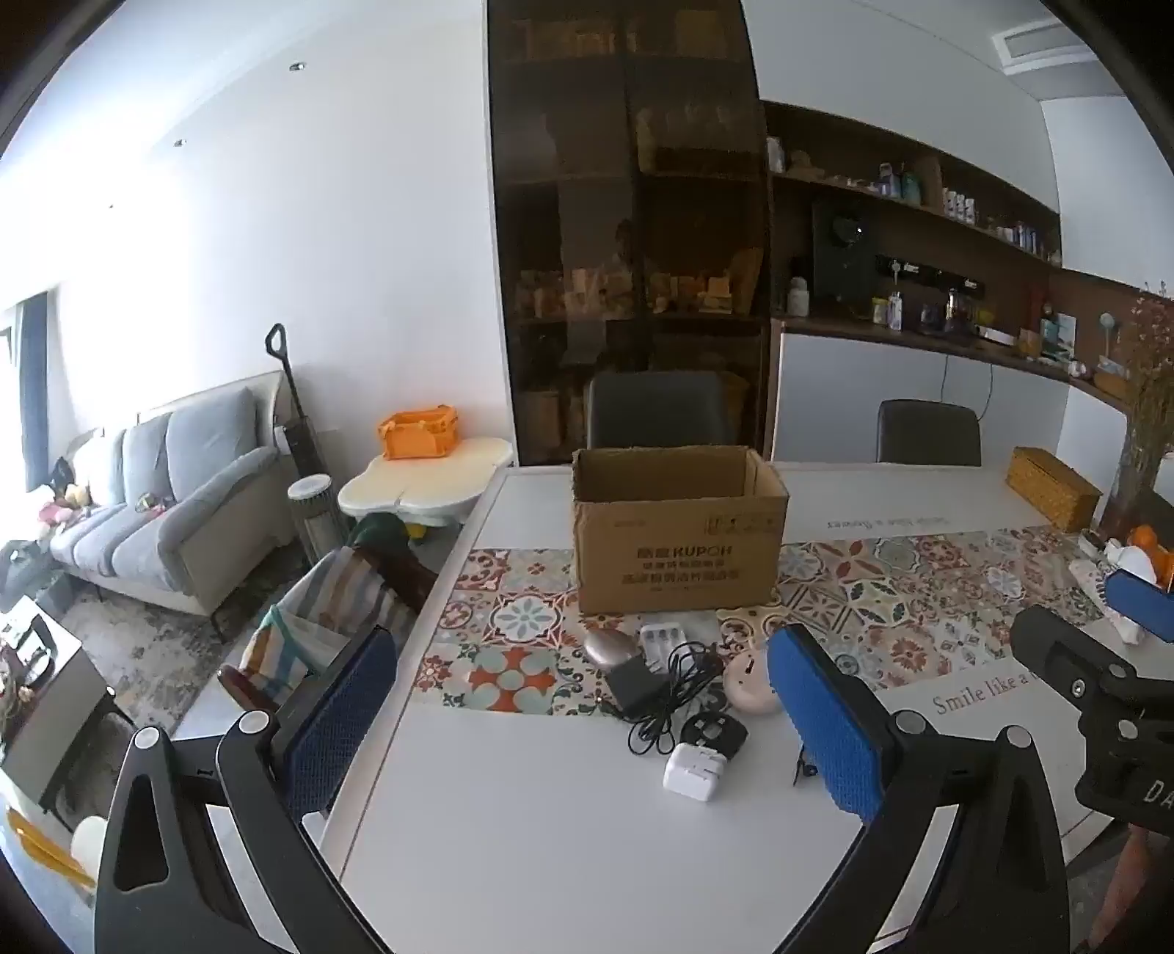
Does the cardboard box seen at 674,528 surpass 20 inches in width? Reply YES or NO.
NO
